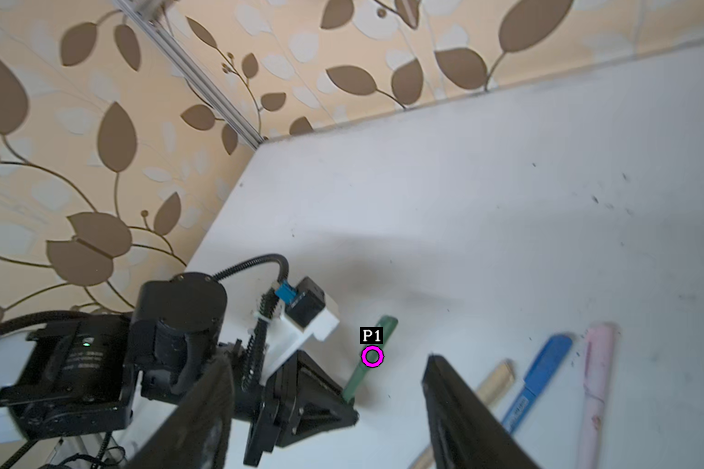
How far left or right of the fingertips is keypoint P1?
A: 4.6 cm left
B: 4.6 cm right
B
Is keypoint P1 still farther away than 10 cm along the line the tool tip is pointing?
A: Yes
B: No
A
